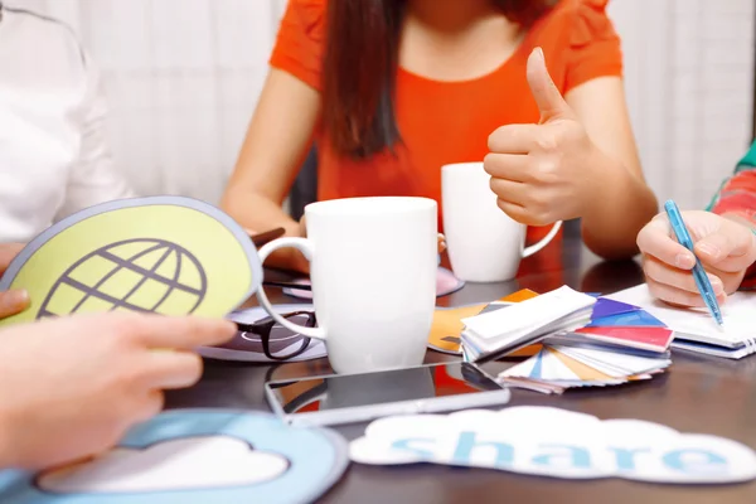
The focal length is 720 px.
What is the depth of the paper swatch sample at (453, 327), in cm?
67.0
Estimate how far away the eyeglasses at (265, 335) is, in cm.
63.1
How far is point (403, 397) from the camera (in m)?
0.487
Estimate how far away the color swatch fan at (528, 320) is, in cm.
55.9
